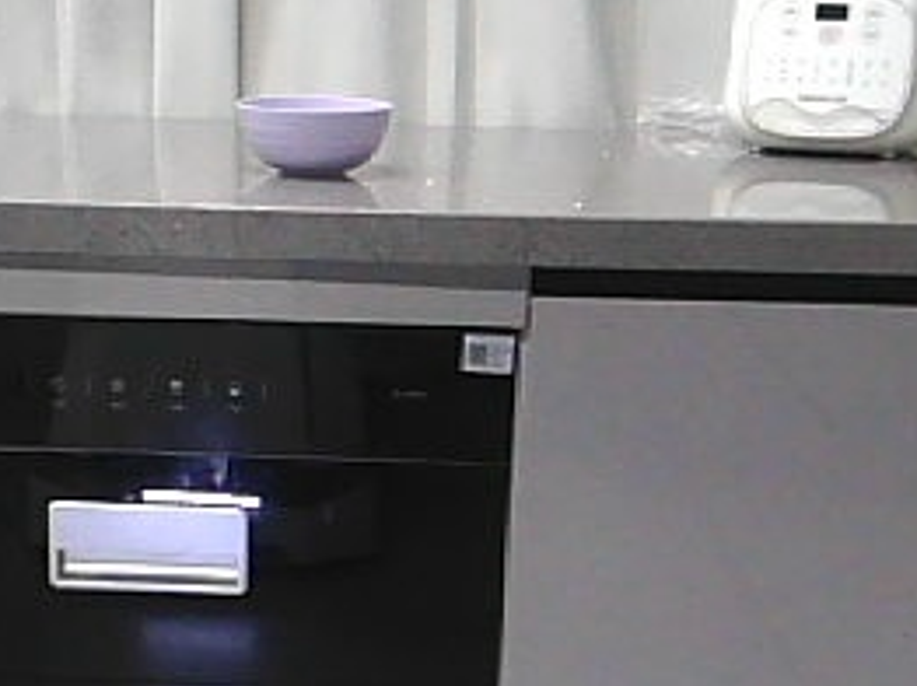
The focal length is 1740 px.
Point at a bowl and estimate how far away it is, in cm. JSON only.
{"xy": [295, 131], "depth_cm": 140.9}
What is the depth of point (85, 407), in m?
1.374
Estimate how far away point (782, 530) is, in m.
1.371
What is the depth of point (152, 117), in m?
1.838
